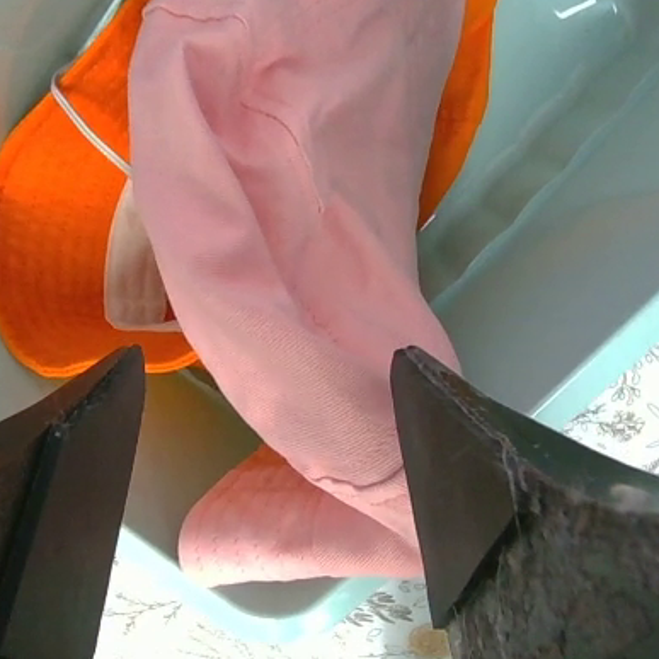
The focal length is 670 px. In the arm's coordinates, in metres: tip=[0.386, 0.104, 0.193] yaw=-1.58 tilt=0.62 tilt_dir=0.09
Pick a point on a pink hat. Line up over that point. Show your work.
Pink hat: at (295, 46)
Where the gripper would land: (270, 333)
Offset right in the picture ≈ 0.003 m
Offset up in the picture ≈ 0.069 m
Picture right, in the arm's axes = (cos(yaw), sin(yaw)) = (cos(-1.58), sin(-1.58)) = (-0.009, -1.000)
Picture up, in the arm's axes = (-sin(yaw), cos(yaw)) = (1.000, -0.009)
Move = offset right · picture right + offset up · picture up = 0.003 · (-0.009, -1.000) + 0.069 · (1.000, -0.009) = (0.069, -0.004) m
Target = tip + move = (0.386, 0.104) + (0.069, -0.004) = (0.455, 0.100) m
Distance to move = √(0.069² + (-0.004)²) = 0.069 m
Lined up before moving (within 0.02 m)? 0.069 ≥ 0.02, so no
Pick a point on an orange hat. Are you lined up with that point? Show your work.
Orange hat: at (72, 286)
Where the gripper would land: (270, 333)
Offset right in the picture ≈ -0.088 m
Offset up in the picture ≈ -0.019 m, ignoring height (the point only appears above the landing spot because of the viewpoint)
Picture right, in the arm's axes = (cos(yaw), sin(yaw)) = (cos(-1.58), sin(-1.58)) = (-0.009, -1.000)
Picture up, in the arm's axes = (-sin(yaw), cos(yaw)) = (1.000, -0.009)
Move = offset right · picture right + offset up · picture up = -0.088 · (-0.009, -1.000) + (-0.019) · (1.000, -0.009) = (-0.018, 0.088) m
Target = tip + move = (0.386, 0.104) + (-0.018, 0.088) = (0.368, 0.192) m
Distance to move = √((-0.018)² + 0.088²) = 0.090 m
Lined up (within 0.02 m)? 0.090 ≥ 0.02, so no
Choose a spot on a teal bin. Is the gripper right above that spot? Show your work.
Teal bin: at (641, 150)
Where the gripper would land: (270, 333)
Offset right in the picture ≈ 0.129 m
Offset up in the picture ≈ 0.035 m
Picture right, in the arm's axes = (cos(yaw), sin(yaw)) = (cos(-1.58), sin(-1.58)) = (-0.009, -1.000)
Picture up, in the arm's axes = (-sin(yaw), cos(yaw)) = (1.000, -0.009)
Move = offset right · picture right + offset up · picture up = 0.129 · (-0.009, -1.000) + 0.035 · (1.000, -0.009) = (0.034, -0.129) m
Target = tip + move = (0.386, 0.104) + (0.034, -0.129) = (0.420, -0.025) m
Distance to move = √(0.034² + (-0.129)²) = 0.133 m
Lined up (within 0.02 m)? 0.133 ≥ 0.02, so no
